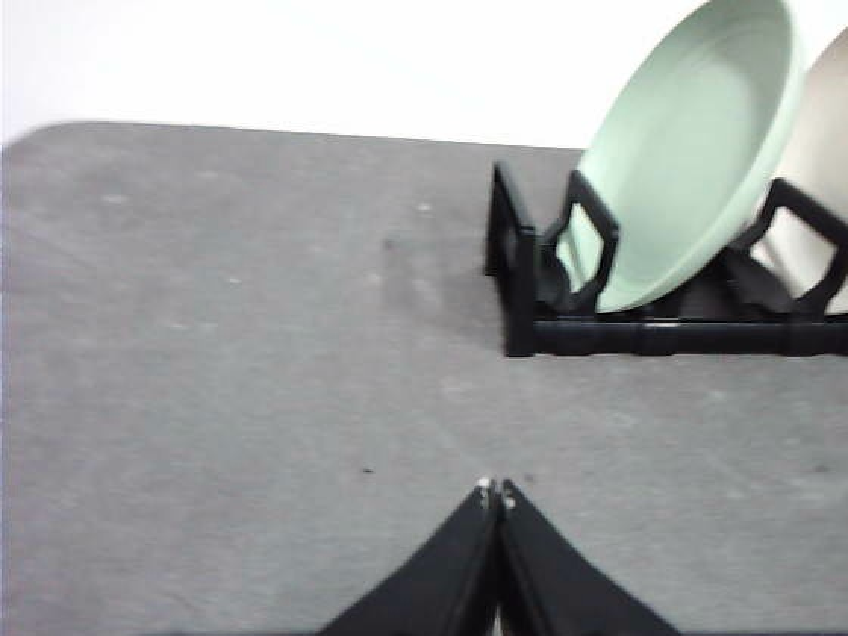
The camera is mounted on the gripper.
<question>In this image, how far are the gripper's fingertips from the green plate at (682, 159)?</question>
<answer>34.4 cm</answer>
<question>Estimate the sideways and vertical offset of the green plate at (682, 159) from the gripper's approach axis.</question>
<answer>right by 11.3 cm, up by 4.2 cm</answer>
